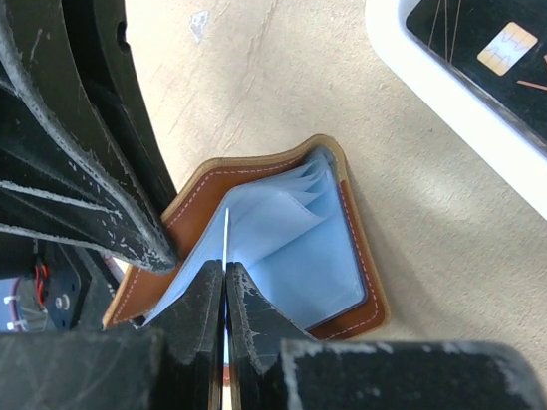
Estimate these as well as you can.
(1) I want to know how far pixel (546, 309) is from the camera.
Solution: 6 in
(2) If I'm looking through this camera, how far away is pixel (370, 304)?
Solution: 6 in
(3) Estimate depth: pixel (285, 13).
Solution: 8 in
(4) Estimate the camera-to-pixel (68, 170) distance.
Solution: 5 in
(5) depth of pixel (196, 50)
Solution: 10 in
